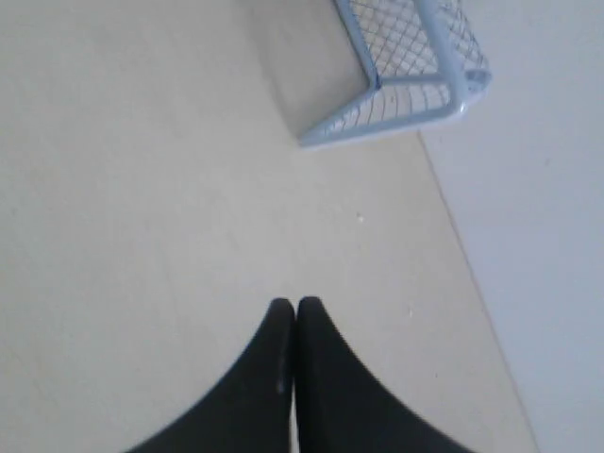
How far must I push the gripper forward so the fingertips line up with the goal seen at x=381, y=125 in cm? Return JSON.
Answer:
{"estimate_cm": 13.3}
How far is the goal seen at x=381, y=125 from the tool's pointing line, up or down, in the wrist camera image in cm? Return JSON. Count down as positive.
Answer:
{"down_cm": -2.8}
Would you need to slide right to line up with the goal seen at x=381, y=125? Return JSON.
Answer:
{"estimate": true}
